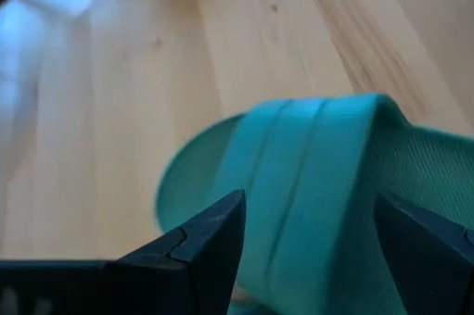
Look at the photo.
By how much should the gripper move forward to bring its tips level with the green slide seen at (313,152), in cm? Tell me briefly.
About 2.4 cm along the axis.
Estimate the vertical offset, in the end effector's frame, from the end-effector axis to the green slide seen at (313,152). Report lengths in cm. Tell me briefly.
Approximately 1.3 cm up.
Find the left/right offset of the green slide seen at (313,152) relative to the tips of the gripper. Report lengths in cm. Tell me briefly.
Looks like 0.5 cm to the right.
